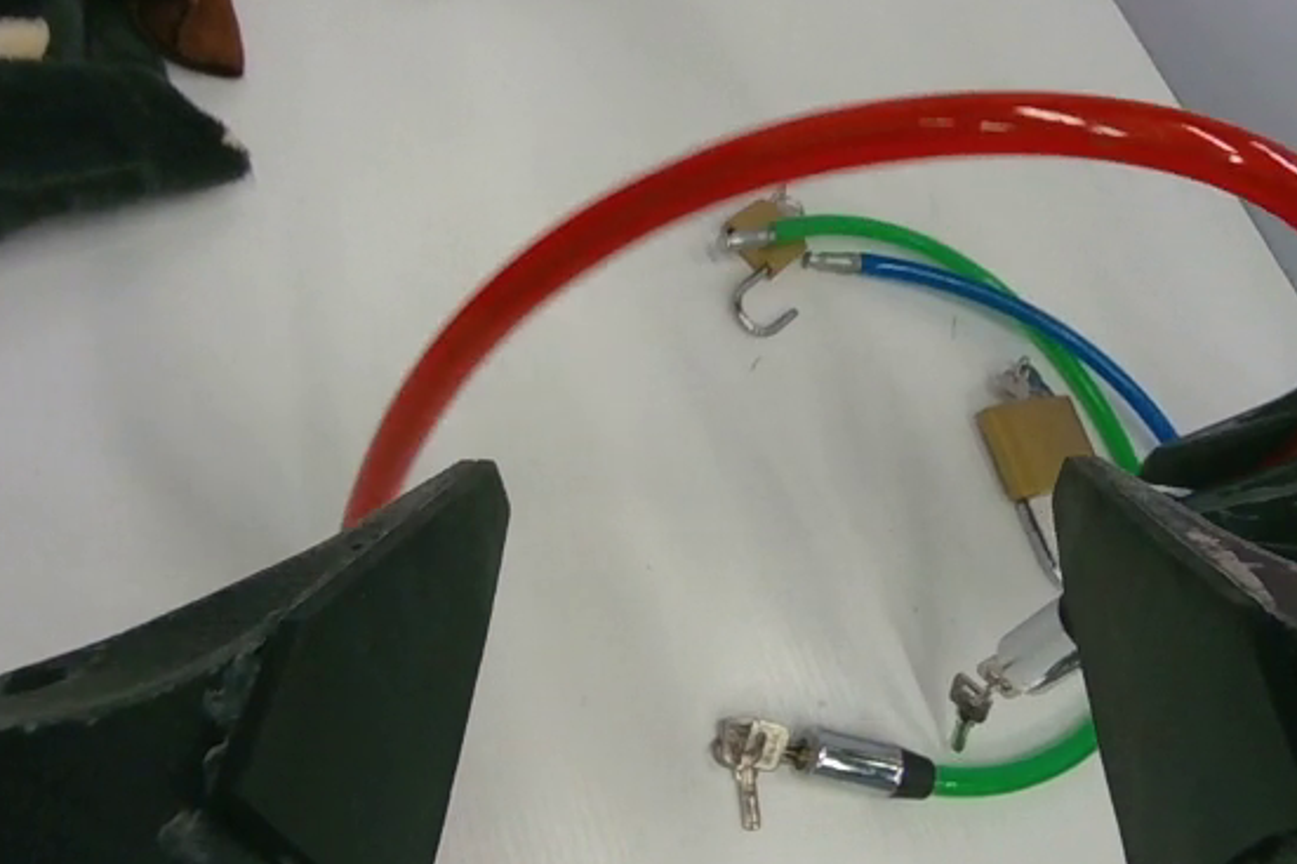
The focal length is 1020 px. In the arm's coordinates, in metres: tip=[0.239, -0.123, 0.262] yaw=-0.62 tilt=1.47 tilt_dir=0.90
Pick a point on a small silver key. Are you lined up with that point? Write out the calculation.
Small silver key: at (752, 742)
Spot straight below the gripper: (439, 777)
Gap right in the picture ≈ 0.113 m
Gap up in the picture ≈ 0.021 m
Picture right, in the arm's axes = (cos(yaw), sin(yaw)) = (cos(-0.62), sin(-0.62)) = (0.814, -0.581)
Picture up, in the arm's axes = (-sin(yaw), cos(yaw)) = (0.581, 0.814)
Move = gap right × picture right + gap up × picture up = 0.113 × (0.814, -0.581) + 0.021 × (0.581, 0.814) = (0.104, -0.049) m
New position = tip + move = (0.239, -0.123) + (0.104, -0.049) = (0.343, -0.172) m
Length of the move = √(0.104² + (-0.049)²) = 0.115 m
Lined up (within 0.02 m)? 0.115 ≥ 0.02, so no
